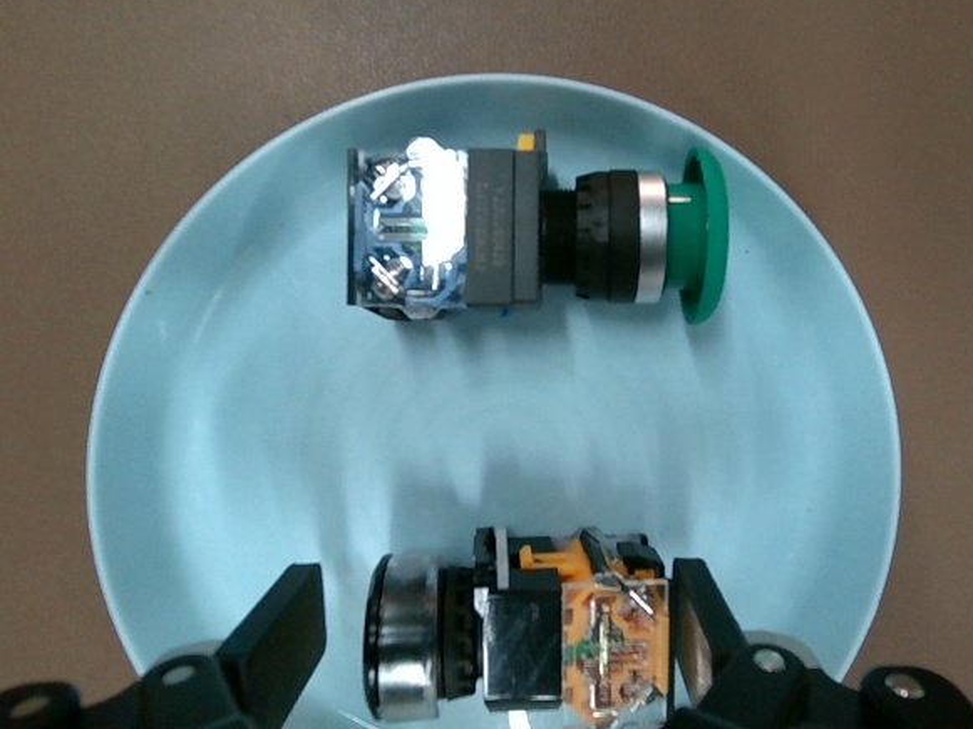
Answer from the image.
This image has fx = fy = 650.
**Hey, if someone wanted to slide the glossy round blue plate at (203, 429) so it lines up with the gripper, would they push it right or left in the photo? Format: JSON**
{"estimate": "right"}

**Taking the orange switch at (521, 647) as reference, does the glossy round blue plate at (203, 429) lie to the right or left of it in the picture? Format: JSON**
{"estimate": "left"}

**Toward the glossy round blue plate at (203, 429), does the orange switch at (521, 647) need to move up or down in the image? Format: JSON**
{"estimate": "up"}

